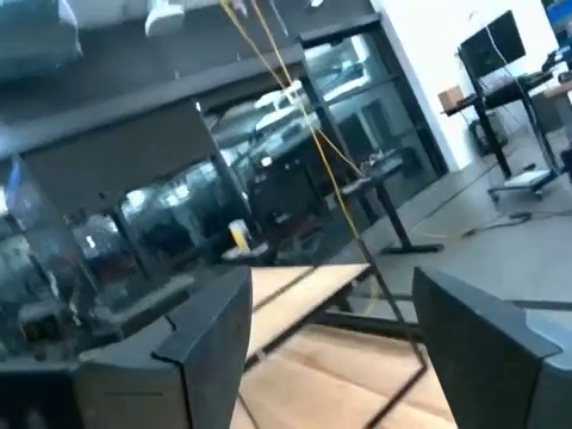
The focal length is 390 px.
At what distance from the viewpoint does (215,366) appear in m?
0.073

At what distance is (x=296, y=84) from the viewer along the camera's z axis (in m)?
4.154

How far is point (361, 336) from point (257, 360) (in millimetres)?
291

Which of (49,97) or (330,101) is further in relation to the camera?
(330,101)

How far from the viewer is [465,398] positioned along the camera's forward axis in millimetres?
78

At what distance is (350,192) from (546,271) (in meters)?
1.354

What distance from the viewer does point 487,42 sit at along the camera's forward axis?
298.3 cm

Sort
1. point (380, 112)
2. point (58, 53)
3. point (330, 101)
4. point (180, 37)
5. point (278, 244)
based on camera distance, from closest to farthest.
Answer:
point (278, 244), point (58, 53), point (180, 37), point (330, 101), point (380, 112)

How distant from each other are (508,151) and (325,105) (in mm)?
2102

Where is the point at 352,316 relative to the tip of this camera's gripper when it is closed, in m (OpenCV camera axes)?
(0.099, 0.156, 0.547)

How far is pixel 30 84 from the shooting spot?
3.031 meters

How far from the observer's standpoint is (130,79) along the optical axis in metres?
3.361

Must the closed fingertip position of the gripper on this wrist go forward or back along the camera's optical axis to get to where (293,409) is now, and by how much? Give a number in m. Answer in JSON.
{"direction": "forward", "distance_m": 0.397}

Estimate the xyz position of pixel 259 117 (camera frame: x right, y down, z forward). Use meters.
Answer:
(-0.269, -0.999, 3.982)

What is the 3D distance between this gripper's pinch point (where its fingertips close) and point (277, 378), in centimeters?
55.3

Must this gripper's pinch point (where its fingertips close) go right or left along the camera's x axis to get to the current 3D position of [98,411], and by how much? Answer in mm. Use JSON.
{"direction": "left", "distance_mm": 34}

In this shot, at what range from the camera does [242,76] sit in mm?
3837

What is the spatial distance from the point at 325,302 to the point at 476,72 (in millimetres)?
3312

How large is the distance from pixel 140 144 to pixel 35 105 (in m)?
0.796

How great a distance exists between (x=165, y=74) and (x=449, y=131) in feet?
11.662

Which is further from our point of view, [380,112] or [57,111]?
[380,112]

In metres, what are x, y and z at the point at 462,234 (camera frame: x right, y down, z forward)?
(1.476, 0.164, 3.145)

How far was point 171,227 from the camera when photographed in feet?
11.559

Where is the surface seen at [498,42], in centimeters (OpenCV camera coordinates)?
(167.8, -135.8, 294.5)

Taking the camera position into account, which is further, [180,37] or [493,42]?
[180,37]

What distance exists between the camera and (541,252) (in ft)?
7.391

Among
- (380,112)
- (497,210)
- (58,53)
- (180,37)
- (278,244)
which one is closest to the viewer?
(278,244)
